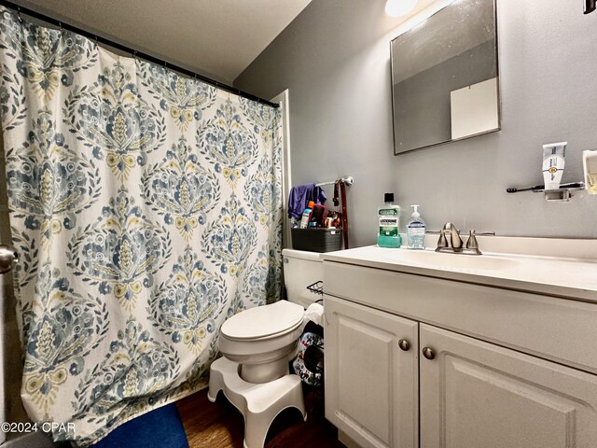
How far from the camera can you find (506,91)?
0.84 metres

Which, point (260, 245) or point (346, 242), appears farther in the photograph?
point (260, 245)

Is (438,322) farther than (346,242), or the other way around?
(346,242)

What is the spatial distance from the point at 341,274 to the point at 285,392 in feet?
2.11

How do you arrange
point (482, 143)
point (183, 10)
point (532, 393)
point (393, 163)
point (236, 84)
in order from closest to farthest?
point (532, 393)
point (482, 143)
point (393, 163)
point (183, 10)
point (236, 84)

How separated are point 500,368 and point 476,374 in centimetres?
6

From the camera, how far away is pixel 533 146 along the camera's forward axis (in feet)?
2.60

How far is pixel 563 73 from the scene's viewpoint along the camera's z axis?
0.74 m

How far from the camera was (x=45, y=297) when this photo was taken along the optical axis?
0.95 metres

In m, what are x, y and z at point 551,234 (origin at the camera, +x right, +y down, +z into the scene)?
(0.83, 0.03, 0.77)

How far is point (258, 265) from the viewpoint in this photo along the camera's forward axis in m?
1.65

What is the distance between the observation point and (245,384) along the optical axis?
3.68 ft

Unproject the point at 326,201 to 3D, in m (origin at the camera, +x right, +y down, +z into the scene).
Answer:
(0.18, -0.14, 1.49)

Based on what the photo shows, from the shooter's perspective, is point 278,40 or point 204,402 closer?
point 204,402

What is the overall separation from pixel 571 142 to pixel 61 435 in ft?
7.03

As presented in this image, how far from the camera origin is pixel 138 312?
1179 millimetres

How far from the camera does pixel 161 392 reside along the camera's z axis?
1.25 m

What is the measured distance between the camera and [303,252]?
55.8 inches

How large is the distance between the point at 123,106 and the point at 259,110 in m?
0.81

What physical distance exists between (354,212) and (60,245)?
1387mm

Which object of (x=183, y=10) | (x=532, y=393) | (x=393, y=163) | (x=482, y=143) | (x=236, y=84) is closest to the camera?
(x=532, y=393)

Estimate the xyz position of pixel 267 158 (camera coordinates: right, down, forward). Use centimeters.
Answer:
(-23, -48, 172)

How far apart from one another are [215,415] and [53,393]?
0.68 meters
